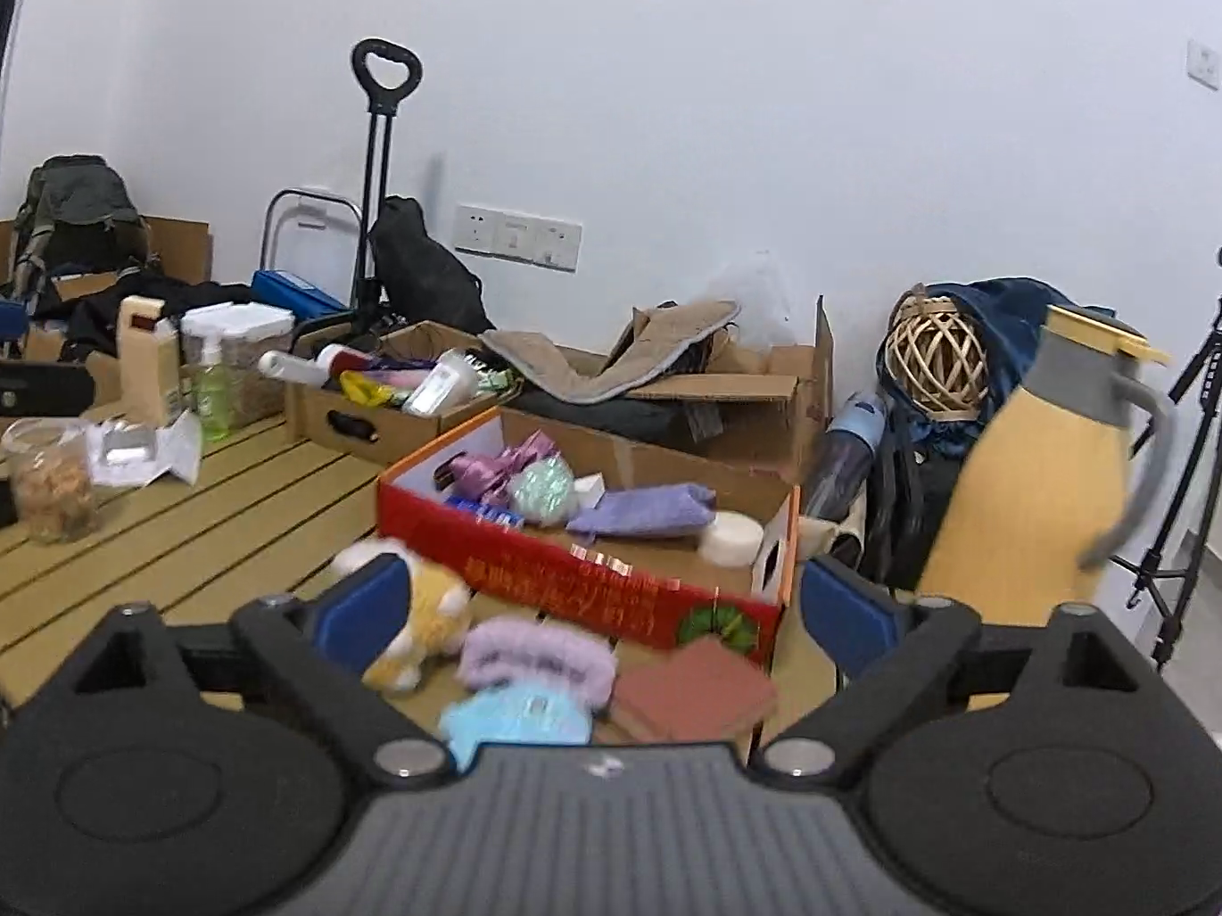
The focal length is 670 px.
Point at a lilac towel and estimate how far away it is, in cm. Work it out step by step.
Location: (678, 509)
Edges: (574, 517), (714, 507)
Apparent size = √((714 − 574)² + (517 − 507)²) = 140 px
Physical size ≈ 13.1 cm
Depth = focal length × physical size ÷ apparent size = 670 × 13.1 ÷ 140 = 62.7 cm
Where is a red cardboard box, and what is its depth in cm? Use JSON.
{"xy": [653, 594], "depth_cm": 44.9}
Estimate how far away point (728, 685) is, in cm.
39.8
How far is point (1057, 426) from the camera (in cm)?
36.1
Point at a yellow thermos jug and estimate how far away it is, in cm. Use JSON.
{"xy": [1040, 509], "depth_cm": 35.9}
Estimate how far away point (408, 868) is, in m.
0.039
